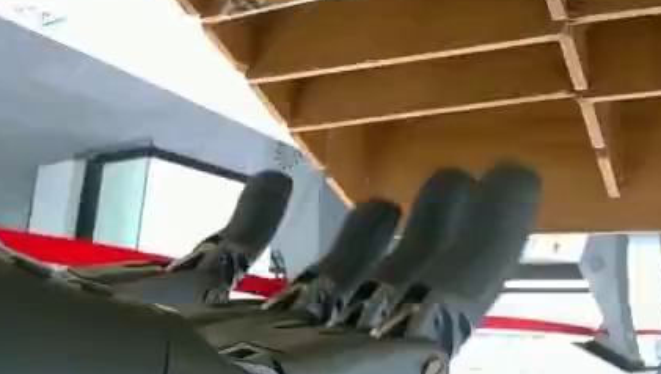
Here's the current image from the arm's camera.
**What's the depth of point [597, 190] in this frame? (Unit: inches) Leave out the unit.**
8.9

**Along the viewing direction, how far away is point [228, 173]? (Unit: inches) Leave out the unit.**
155.4

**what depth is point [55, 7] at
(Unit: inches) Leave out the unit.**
13.3

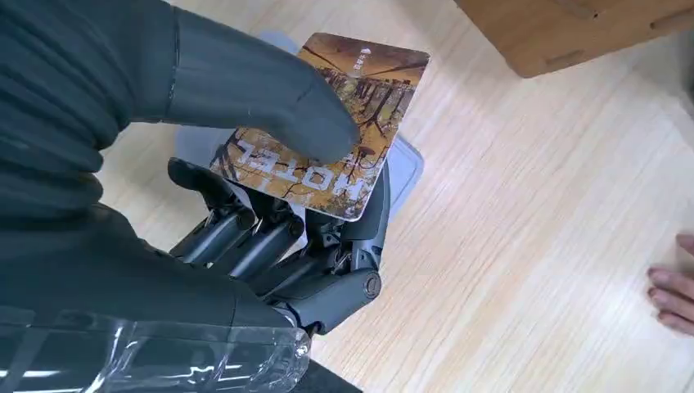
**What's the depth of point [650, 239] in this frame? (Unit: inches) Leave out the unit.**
12.4

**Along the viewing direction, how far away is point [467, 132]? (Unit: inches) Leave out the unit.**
9.9

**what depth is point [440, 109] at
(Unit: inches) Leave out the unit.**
9.6

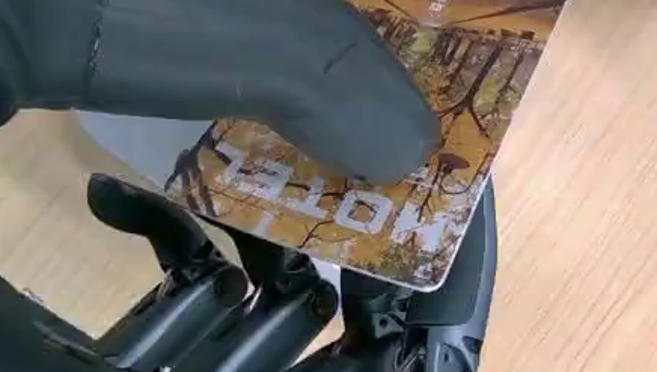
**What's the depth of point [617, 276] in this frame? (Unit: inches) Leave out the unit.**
10.8

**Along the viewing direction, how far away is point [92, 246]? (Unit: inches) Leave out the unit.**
9.2

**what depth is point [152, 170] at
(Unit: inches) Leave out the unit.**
9.2

